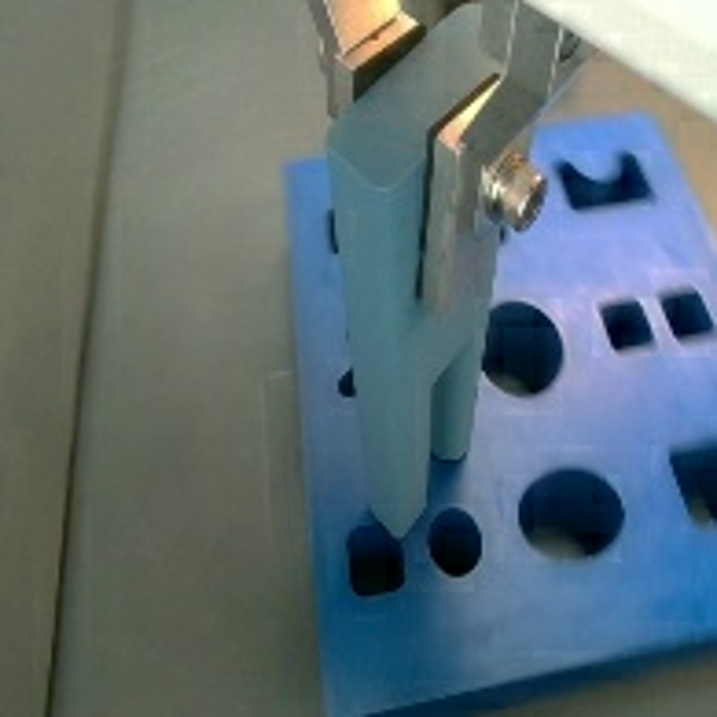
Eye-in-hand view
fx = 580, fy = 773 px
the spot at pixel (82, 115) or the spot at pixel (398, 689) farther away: The spot at pixel (82, 115)
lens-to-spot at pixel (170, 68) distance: 46.2 centimetres
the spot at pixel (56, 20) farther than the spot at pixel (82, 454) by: 10.7 centimetres
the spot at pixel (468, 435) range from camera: 24.6 centimetres
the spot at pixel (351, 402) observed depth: 26.8 centimetres
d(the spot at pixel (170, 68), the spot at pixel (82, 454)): 25.8 centimetres
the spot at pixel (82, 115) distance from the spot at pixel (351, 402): 27.7 centimetres
